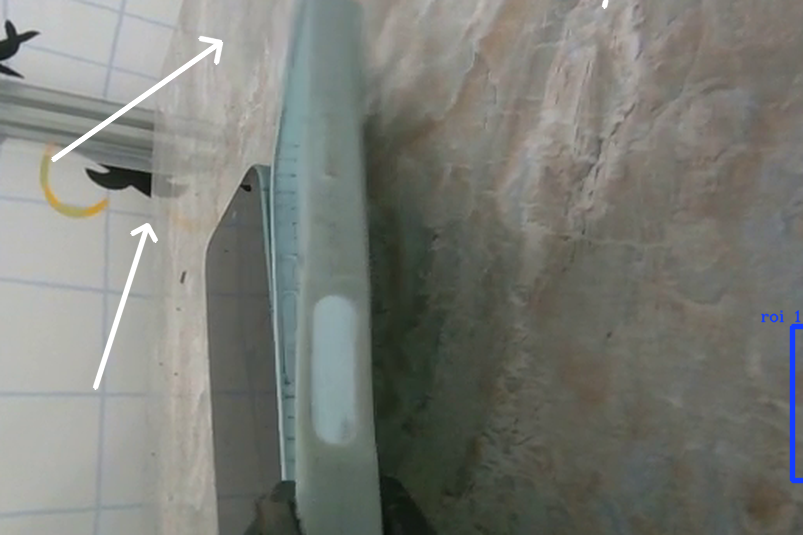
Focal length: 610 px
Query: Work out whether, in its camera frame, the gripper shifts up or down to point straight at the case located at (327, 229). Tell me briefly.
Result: Up, as the camera sees it.
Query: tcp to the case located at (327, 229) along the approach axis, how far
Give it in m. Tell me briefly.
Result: 0.020 m more.
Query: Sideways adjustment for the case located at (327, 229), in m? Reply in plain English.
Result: Roughly 0.002 m to the left for the case located at (327, 229).
